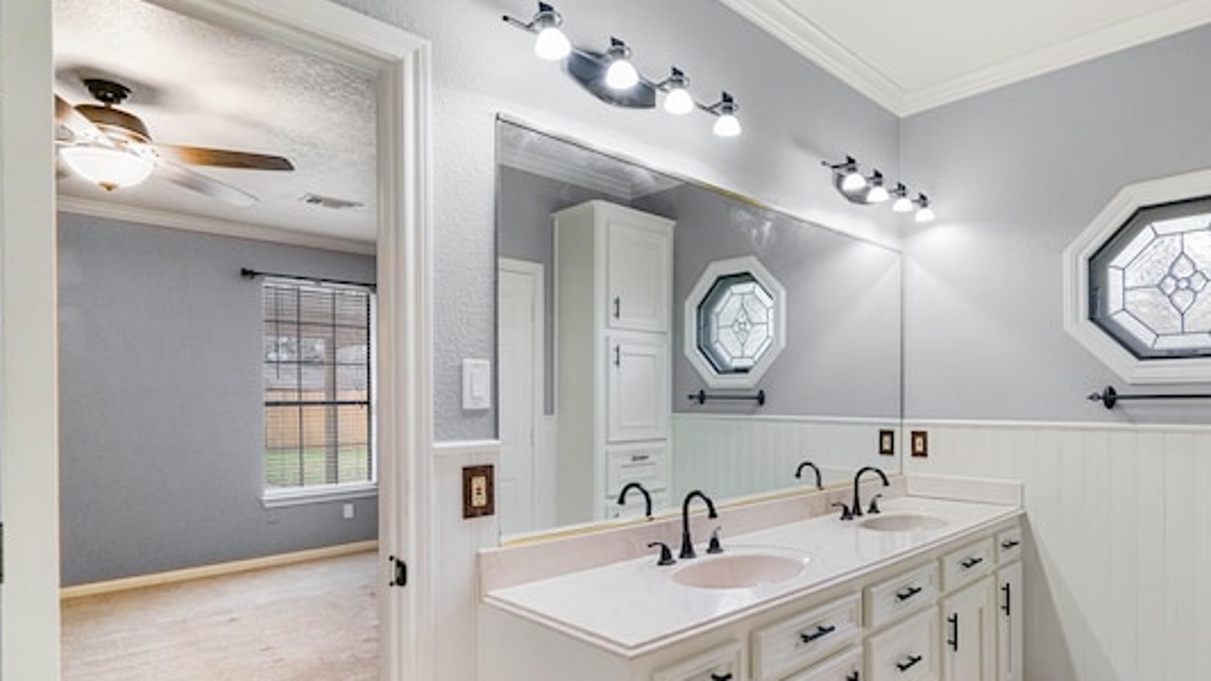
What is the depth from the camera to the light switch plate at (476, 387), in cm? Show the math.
Edges: (476, 358), (476, 411)
True size across the view ≈ 13.0 cm
Apparent size = 411 - 358 = 53 px
Focal length ≈ 690 px
Distance from the camera = focal length × true size / apparent size = 690 × 13.0 / 53 = 169.2 cm
